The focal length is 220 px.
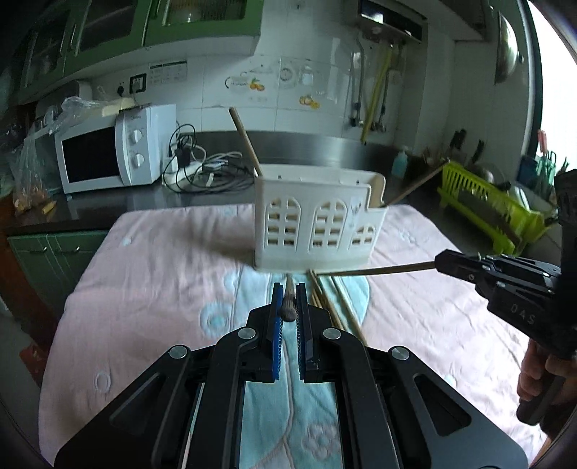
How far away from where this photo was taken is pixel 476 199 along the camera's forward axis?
53.5cm

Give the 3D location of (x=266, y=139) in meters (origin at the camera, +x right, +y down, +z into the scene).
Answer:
(-0.109, -0.419, 0.929)

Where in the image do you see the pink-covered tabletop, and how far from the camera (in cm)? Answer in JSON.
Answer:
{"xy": [162, 274], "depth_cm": 28.9}

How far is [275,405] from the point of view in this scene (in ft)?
0.543

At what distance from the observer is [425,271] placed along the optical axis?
0.358 metres

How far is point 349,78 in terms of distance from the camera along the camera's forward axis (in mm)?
843

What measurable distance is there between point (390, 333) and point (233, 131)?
0.935 m

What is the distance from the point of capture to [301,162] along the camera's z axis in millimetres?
966

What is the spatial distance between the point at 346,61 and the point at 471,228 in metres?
0.891

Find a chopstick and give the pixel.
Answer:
(289, 310)

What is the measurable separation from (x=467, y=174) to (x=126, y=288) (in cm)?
95.4

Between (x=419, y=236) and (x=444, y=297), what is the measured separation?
200 millimetres

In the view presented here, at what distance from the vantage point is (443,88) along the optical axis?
76.3 cm

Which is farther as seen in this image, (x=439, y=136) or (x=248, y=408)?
(x=439, y=136)

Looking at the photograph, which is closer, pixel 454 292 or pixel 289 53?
pixel 454 292

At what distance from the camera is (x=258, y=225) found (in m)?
0.290

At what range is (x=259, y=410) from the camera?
0.521 ft

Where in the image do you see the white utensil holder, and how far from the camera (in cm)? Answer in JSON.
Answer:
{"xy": [317, 226], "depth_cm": 29.4}

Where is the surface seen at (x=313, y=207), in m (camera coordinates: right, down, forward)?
(0.028, -0.033, 0.277)

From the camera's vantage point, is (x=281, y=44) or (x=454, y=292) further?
(x=281, y=44)
